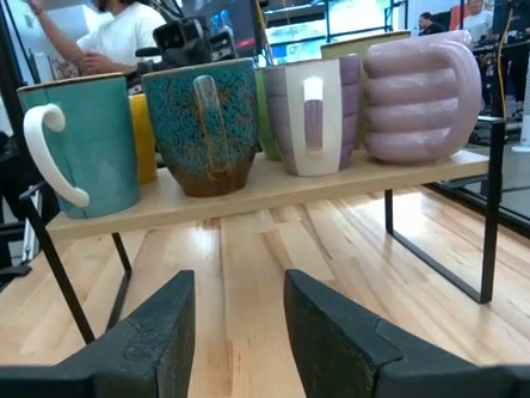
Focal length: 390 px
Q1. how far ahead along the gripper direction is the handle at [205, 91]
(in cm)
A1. About 22.0 cm along the axis.

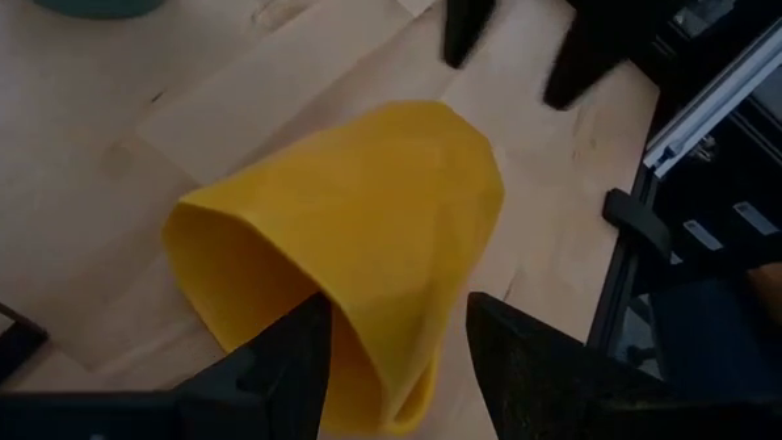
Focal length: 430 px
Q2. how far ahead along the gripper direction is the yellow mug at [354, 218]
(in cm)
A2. About 0.8 cm along the axis.

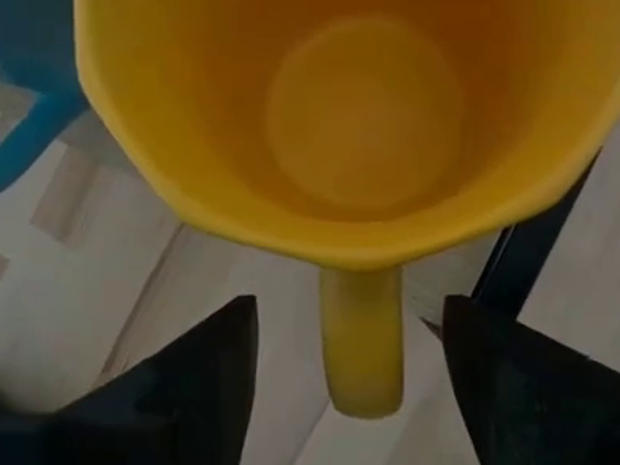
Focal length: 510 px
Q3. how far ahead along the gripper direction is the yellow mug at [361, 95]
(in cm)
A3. About 6.4 cm along the axis.

